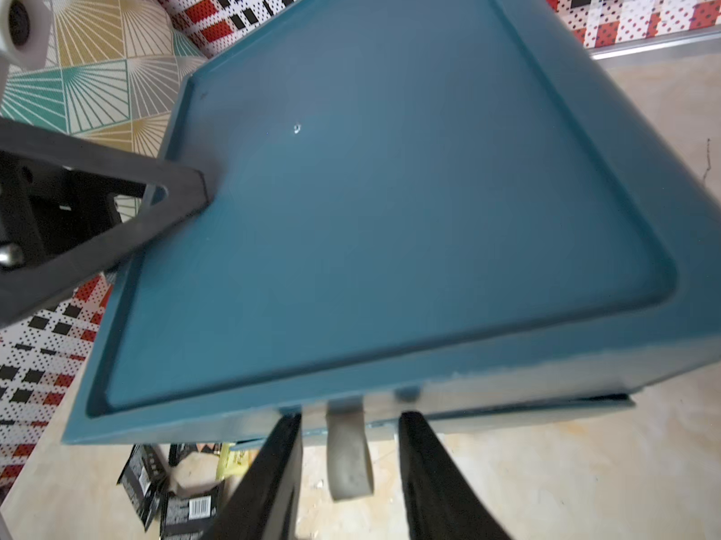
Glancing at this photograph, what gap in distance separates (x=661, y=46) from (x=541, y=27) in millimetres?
392

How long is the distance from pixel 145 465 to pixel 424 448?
410 millimetres

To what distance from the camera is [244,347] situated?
91 mm

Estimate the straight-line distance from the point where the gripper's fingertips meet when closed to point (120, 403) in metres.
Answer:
0.080

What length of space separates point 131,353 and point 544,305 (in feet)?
0.440

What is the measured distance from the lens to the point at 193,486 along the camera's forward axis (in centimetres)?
32.7

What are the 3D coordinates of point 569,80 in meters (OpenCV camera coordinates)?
(0.055, -0.047, 0.081)

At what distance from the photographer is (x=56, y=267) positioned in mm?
99

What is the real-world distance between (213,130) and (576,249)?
169mm

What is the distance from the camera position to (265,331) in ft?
0.298

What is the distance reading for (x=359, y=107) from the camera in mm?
117

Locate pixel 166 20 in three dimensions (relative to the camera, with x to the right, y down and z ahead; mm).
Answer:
(-304, -364, 452)

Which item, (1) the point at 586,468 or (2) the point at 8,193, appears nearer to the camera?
(2) the point at 8,193

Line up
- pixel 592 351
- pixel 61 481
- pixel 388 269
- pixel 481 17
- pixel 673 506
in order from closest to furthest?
pixel 592 351, pixel 388 269, pixel 481 17, pixel 673 506, pixel 61 481

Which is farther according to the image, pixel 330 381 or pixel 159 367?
pixel 159 367

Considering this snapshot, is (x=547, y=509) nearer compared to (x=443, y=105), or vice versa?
(x=443, y=105)

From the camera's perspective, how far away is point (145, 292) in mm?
123

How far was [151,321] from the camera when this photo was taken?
0.371ft

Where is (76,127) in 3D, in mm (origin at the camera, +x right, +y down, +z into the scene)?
(-367, -172, 369)

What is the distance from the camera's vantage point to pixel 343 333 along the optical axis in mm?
81

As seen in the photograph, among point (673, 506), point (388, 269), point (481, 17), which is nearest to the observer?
point (388, 269)

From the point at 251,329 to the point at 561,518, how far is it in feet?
0.818

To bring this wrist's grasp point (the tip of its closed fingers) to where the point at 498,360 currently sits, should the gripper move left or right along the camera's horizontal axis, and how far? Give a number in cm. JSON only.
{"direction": "right", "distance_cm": 3.1}

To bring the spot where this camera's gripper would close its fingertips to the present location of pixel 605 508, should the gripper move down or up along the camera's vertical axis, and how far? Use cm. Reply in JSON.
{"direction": "down", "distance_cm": 9.6}

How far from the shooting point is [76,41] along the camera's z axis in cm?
36.1

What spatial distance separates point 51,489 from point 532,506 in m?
0.603

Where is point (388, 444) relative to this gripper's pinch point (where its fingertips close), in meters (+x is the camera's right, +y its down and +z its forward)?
(0.028, 0.094, 0.174)
